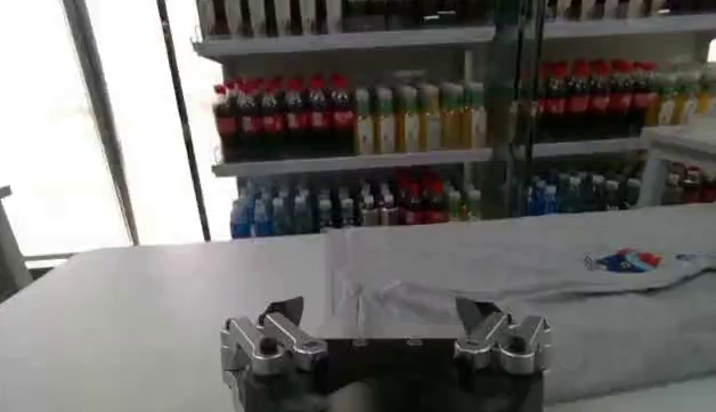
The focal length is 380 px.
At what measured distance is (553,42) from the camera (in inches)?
55.89

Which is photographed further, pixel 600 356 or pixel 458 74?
pixel 458 74

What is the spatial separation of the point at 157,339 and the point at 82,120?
6.210 feet

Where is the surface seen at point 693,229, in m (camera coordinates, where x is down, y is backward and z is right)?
(0.028, -0.429, 0.384)

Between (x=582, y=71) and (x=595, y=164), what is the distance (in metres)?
0.396

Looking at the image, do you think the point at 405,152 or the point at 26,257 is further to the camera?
the point at 26,257

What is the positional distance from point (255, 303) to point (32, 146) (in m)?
2.070

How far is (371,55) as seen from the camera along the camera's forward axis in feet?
4.640

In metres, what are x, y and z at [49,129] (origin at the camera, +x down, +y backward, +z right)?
(-0.357, -1.739, -1.443)

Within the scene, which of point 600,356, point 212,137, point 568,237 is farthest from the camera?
point 212,137

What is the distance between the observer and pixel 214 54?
1097mm

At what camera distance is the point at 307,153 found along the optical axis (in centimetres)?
117.7

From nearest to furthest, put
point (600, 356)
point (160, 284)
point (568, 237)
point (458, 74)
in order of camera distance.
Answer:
point (600, 356) < point (160, 284) < point (568, 237) < point (458, 74)

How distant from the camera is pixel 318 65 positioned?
4.618ft

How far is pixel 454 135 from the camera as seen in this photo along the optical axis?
3.956 feet

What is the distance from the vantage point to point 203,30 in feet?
3.584

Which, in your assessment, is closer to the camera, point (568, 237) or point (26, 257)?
point (568, 237)

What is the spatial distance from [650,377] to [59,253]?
2483 mm

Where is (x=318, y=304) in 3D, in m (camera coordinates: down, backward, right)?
(0.086, -0.328, -0.034)

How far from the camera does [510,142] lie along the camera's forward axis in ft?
3.630

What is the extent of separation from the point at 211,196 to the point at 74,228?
760 mm

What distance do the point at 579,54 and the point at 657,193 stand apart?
663mm

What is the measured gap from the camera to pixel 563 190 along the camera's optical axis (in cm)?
127.0
